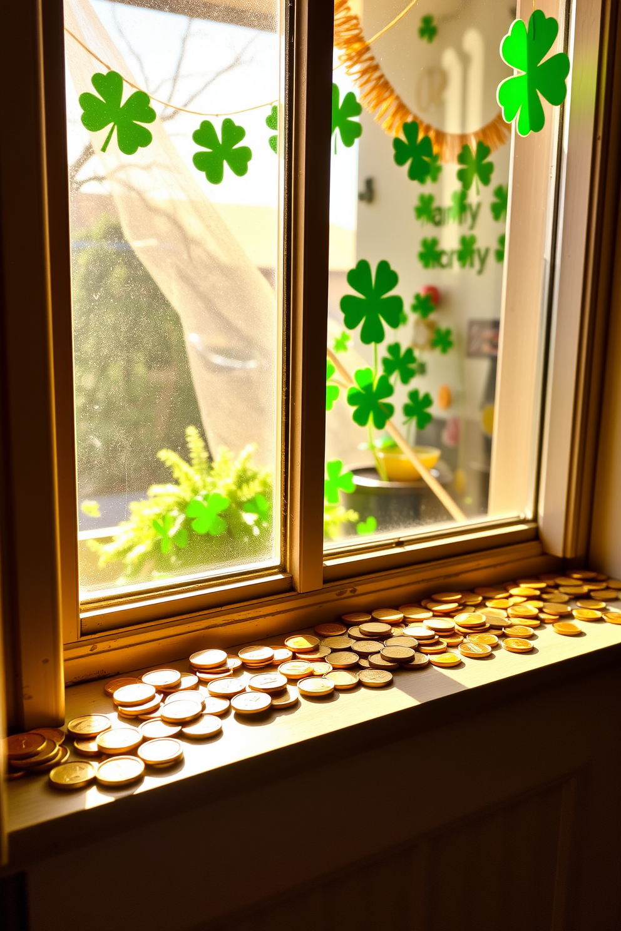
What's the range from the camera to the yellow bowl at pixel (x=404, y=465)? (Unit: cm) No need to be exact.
274 cm
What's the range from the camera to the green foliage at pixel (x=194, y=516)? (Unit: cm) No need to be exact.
174 cm
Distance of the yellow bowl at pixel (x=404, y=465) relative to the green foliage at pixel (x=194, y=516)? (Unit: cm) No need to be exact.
110 cm
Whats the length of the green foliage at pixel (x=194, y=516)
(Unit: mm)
309 mm
